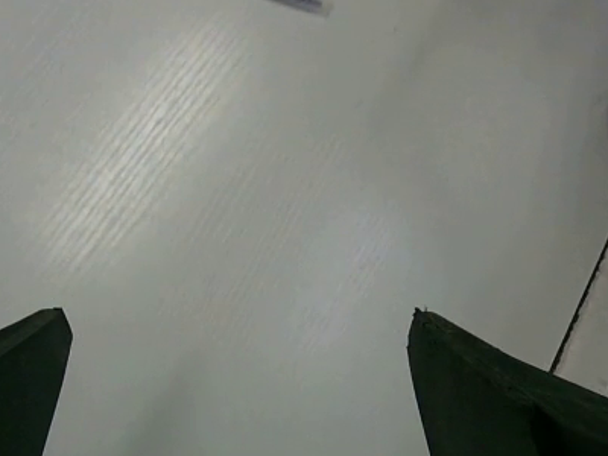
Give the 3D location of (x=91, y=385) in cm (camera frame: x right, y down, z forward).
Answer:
(-11.7, 8.7, 31.8)

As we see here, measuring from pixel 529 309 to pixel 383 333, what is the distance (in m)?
0.125

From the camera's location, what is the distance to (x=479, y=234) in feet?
1.433

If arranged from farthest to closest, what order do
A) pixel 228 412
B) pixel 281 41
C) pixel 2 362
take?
pixel 281 41
pixel 228 412
pixel 2 362

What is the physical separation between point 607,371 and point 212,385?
31.0cm

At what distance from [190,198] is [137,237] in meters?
0.040

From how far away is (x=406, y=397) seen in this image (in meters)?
0.397

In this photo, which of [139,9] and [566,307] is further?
[566,307]

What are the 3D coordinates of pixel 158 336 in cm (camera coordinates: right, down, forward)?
(-8.4, 6.3, 33.6)

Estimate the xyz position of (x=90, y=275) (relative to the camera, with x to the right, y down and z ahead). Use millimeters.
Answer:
(-120, 27, 325)

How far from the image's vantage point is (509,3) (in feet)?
1.555

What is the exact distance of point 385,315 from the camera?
39.8 cm

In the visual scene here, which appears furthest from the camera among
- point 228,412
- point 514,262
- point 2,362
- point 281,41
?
point 514,262

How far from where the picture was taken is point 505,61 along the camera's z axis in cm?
46.5

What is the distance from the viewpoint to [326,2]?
407mm

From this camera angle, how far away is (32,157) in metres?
0.320

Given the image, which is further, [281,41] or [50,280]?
[281,41]

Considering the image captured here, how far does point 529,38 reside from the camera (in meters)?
0.478

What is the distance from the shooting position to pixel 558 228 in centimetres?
46.8

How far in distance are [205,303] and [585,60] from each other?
0.369 m

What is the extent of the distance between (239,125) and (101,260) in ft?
0.389

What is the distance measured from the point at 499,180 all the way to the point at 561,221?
65 mm

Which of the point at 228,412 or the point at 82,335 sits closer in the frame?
the point at 82,335
